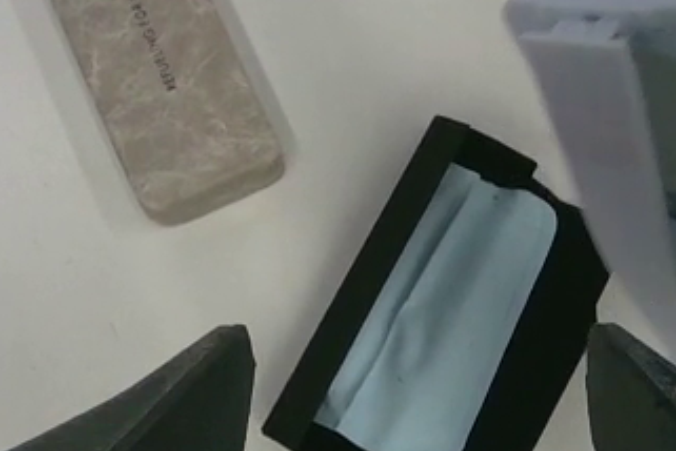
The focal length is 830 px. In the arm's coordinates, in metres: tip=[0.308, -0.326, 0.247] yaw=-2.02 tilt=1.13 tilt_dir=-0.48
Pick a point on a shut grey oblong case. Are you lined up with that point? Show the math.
Shut grey oblong case: at (152, 45)
Where the gripper would land if lowered vertically: (388, 404)
Gap right in the image ≈ -0.106 m
Gap up in the image ≈ 0.154 m
Image right, in the arm's axes = (cos(yaw), sin(yaw)) = (cos(-2.02), sin(-2.02)) = (-0.434, -0.901)
Image up, in the arm's axes = (-sin(yaw), cos(yaw)) = (0.901, -0.434)
Move = gap right × image right + gap up × image up = -0.106 × (-0.434, -0.901) + 0.154 × (0.901, -0.434) = (0.185, 0.029) m
New position = tip + move = (0.308, -0.326) + (0.185, 0.029) = (0.493, -0.297) m
Length of the move = √(0.185² + 0.029²) = 0.187 m
Lined up (within 0.02 m)? 0.187 ≥ 0.02, so no
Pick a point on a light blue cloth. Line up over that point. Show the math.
Light blue cloth: at (447, 312)
Where the gripper would land if lowered vertically: (388, 404)
Gap right in the image ≈ 0.026 m
Gap up in the image ≈ 0.040 m
Image right, in the arm's axes = (cos(yaw), sin(yaw)) = (cos(-2.02), sin(-2.02)) = (-0.434, -0.901)
Image up, in the arm's axes = (-sin(yaw), cos(yaw)) = (0.901, -0.434)
Move = gap right × image right + gap up × image up = 0.026 × (-0.434, -0.901) + 0.040 × (0.901, -0.434) = (0.025, -0.041) m
New position = tip + move = (0.308, -0.326) + (0.025, -0.041) = (0.333, -0.367) m
Length of the move = √(0.025² + (-0.041)²) = 0.048 m
Lined up before the move (within 0.02 m)? 0.048 ≥ 0.02, so no
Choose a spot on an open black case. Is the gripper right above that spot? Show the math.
Open black case: at (552, 334)
Where the gripper would land if lowered vertically: (388, 404)
Gap right in the image ≈ 0.072 m
Gap up in the image ≈ 0.029 m
Image right, in the arm's axes = (cos(yaw), sin(yaw)) = (cos(-2.02), sin(-2.02)) = (-0.434, -0.901)
Image up, in the arm's axes = (-sin(yaw), cos(yaw)) = (0.901, -0.434)
Move = gap right × image right + gap up × image up = 0.072 × (-0.434, -0.901) + 0.029 × (0.901, -0.434) = (-0.005, -0.077) m
New position = tip + move = (0.308, -0.326) + (-0.005, -0.077) = (0.303, -0.403) m
Length of the move = √((-0.005)² + (-0.077)²) = 0.077 m
Lined up (within 0.02 m)? 0.077 ≥ 0.02, so no
